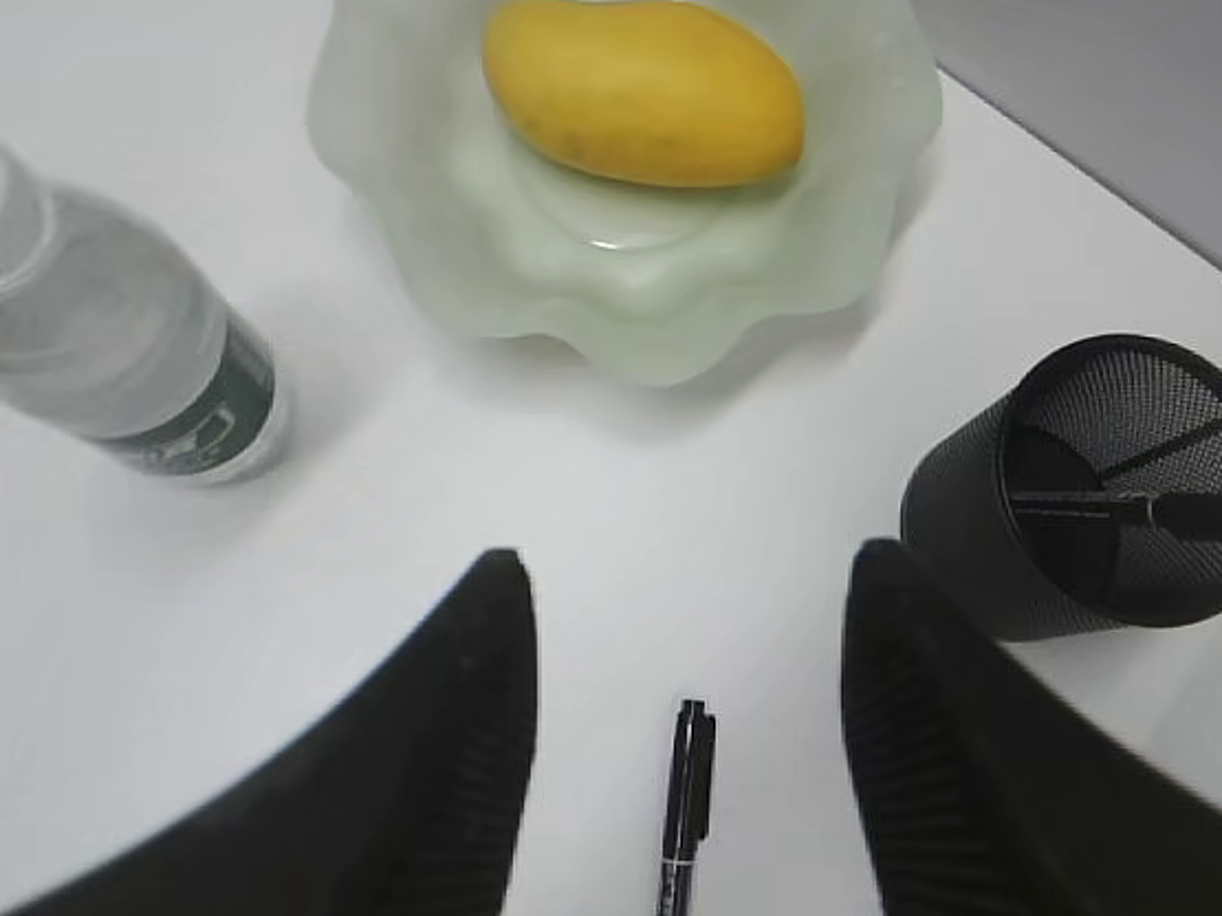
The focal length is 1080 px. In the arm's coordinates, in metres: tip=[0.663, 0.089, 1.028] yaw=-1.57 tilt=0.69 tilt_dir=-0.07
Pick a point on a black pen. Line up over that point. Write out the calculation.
Black pen: at (692, 762)
Where the gripper would land: (644, 674)
Offset right in the picture ≈ 0.016 m
Offset up in the picture ≈ -0.028 m
Picture right, in the arm's axes = (cos(yaw), sin(yaw)) = (cos(-1.57), sin(-1.57)) = (0.001, -1.000)
Picture up, in the arm's axes = (-sin(yaw), cos(yaw)) = (1.000, 0.001)
Move = offset right · picture right + offset up · picture up = 0.016 · (0.001, -1.000) + (-0.028) · (1.000, 0.001) = (-0.028, -0.016) m
New position = tip + move = (0.663, 0.089) + (-0.028, -0.016) = (0.635, 0.073) m
Distance to move = √((-0.028)² + (-0.016)²) = 0.032 m
Lined up already (within 0.02 m)? 0.032 ≥ 0.02, so no
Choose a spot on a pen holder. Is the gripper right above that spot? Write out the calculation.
Pen holder: at (1124, 415)
Where the gripper would land: (644, 674)
Offset right in the picture ≈ 0.152 m
Offset up in the picture ≈ 0.078 m
Picture right, in the arm's axes = (cos(yaw), sin(yaw)) = (cos(-1.57), sin(-1.57)) = (0.001, -1.000)
Picture up, in the arm's axes = (-sin(yaw), cos(yaw)) = (1.000, 0.001)
Move = offset right · picture right + offset up · picture up = 0.152 · (0.001, -1.000) + 0.078 · (1.000, 0.001) = (0.078, -0.152) m
New position = tip + move = (0.663, 0.089) + (0.078, -0.152) = (0.741, -0.063) m
Distance to move = √(0.078² + (-0.152)²) = 0.171 m
Lined up (within 0.02 m)? 0.171 ≥ 0.02, so no
